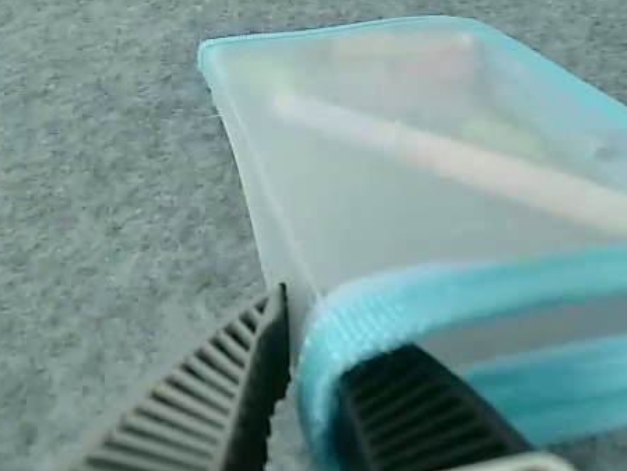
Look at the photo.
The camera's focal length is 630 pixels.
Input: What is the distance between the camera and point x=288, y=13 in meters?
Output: 0.324
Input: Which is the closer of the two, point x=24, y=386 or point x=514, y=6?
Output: point x=24, y=386
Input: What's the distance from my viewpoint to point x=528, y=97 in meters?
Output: 0.241
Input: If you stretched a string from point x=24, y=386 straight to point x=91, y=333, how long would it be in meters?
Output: 0.026
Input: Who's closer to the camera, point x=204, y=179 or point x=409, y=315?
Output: point x=409, y=315
